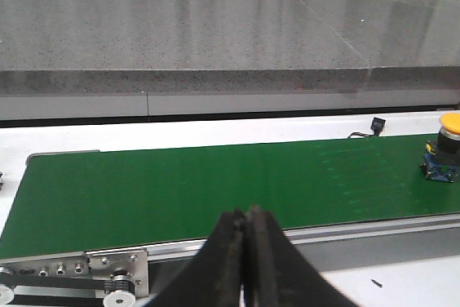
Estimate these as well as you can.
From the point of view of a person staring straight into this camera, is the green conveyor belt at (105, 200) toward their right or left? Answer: right
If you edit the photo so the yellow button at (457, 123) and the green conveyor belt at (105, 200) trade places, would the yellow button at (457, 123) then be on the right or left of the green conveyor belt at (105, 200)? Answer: left
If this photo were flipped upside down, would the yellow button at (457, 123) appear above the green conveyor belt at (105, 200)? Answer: no
